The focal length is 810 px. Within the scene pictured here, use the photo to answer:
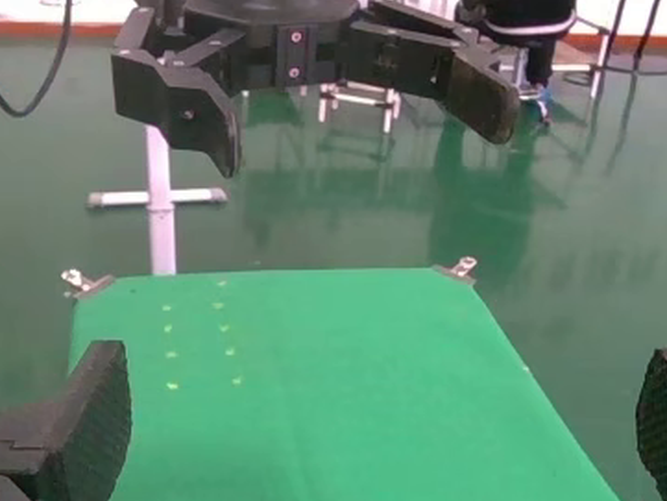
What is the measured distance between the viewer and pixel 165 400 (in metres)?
1.01

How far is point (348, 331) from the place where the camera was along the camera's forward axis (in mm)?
1152

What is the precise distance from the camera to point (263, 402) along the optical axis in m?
1.01

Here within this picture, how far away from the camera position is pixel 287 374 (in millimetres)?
1062

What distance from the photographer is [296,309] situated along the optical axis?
120.2 centimetres

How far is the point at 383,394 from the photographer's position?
1.02 m

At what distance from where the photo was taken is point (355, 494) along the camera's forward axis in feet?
2.82

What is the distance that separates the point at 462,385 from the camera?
3.403 feet
